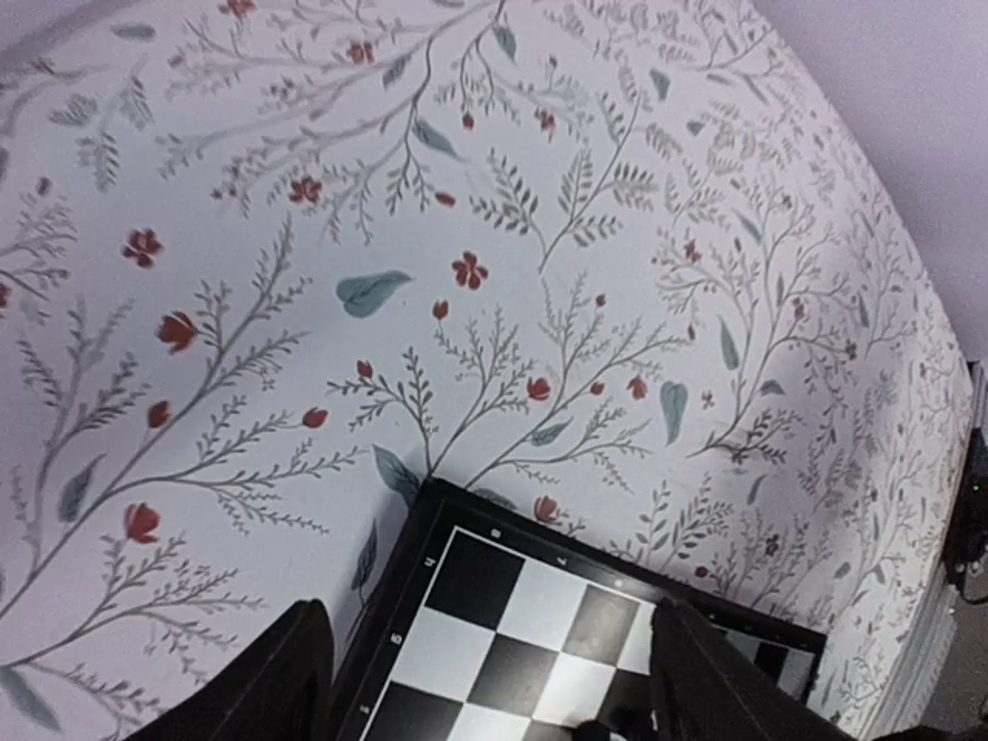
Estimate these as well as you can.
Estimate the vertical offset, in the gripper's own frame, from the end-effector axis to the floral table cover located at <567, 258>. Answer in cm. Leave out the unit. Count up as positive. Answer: 2.4
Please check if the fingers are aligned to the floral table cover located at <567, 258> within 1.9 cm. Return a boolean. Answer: false
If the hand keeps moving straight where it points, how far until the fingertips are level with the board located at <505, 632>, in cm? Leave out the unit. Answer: 6.2
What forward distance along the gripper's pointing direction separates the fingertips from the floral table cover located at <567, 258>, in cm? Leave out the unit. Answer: 18.9
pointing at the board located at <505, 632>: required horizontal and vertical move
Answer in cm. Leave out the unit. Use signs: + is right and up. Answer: 0.6, -8.8
